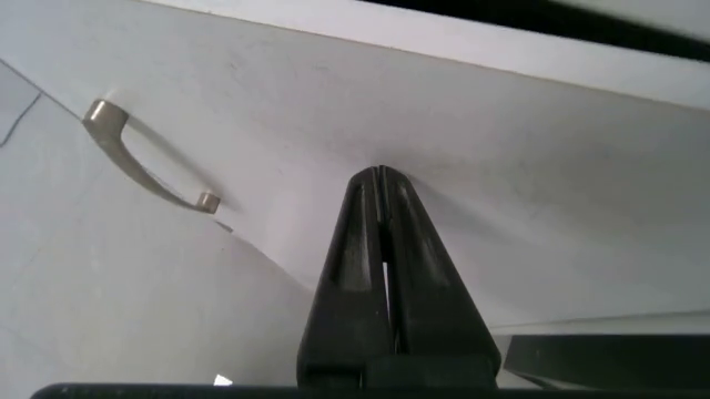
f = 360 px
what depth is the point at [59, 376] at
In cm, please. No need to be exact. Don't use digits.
ninety-one centimetres

